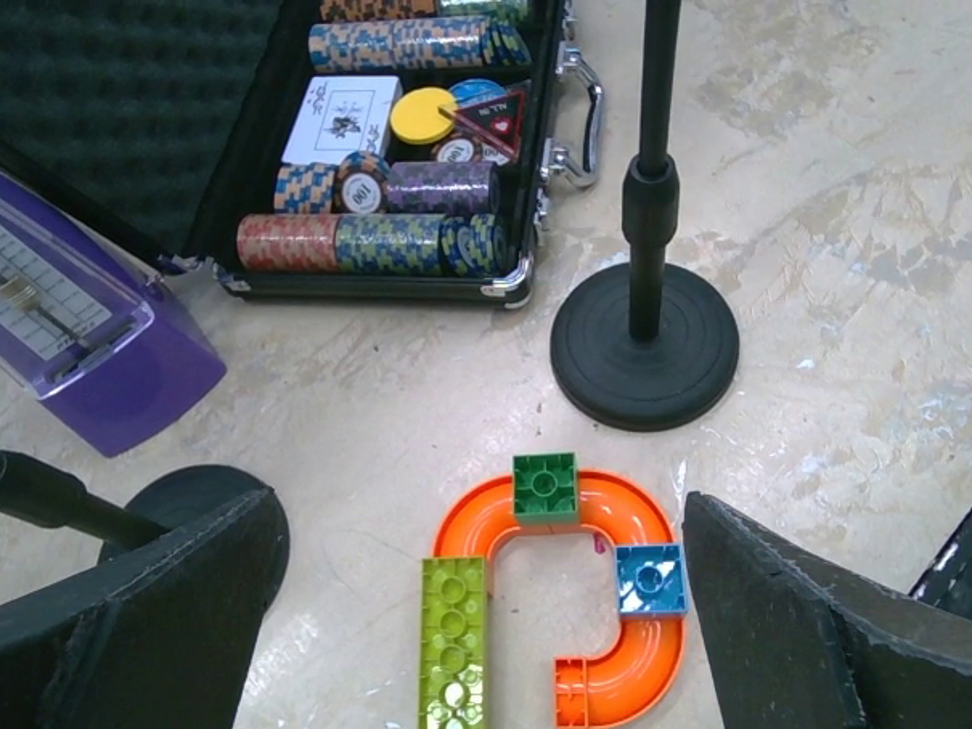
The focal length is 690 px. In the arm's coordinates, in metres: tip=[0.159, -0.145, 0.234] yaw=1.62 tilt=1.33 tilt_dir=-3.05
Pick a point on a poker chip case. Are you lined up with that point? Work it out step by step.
Poker chip case: at (124, 103)
Spot straight below the gripper: (571, 647)
Offset right in the image ≈ -0.256 m
Offset up in the image ≈ 0.309 m
Image right, in the arm's axes = (cos(yaw), sin(yaw)) = (cos(1.62), sin(1.62)) = (-0.049, 0.999)
Image up, in the arm's axes = (-sin(yaw), cos(yaw)) = (-0.999, -0.049)
Move = offset right × image right + offset up × image up = -0.256 × (-0.049, 0.999) + 0.309 × (-0.999, -0.049) = (-0.296, -0.271) m
New position = tip + move = (0.159, -0.145) + (-0.296, -0.271) = (-0.137, -0.416) m
Length of the move = √((-0.296)² + (-0.271)²) = 0.401 m
Lined up (within 0.02 m)? 0.401 ≥ 0.02, so no
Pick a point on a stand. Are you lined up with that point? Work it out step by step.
Stand: at (645, 328)
Spot straight below the gripper: (571, 647)
Offset right in the image ≈ 0.050 m
Offset up in the image ≈ 0.163 m
Image right, in the arm's axes = (cos(yaw), sin(yaw)) = (cos(1.62), sin(1.62)) = (-0.049, 0.999)
Image up, in the arm's axes = (-sin(yaw), cos(yaw)) = (-0.999, -0.049)
Move = offset right × image right + offset up × image up = 0.050 × (-0.049, 0.999) + 0.163 × (-0.999, -0.049) = (-0.165, 0.042) m
New position = tip + move = (0.159, -0.145) + (-0.165, 0.042) = (-0.006, -0.103) m
Length of the move = √((-0.165)² + 0.042²) = 0.170 m
Lined up (within 0.02 m)? 0.170 ≥ 0.02, so no
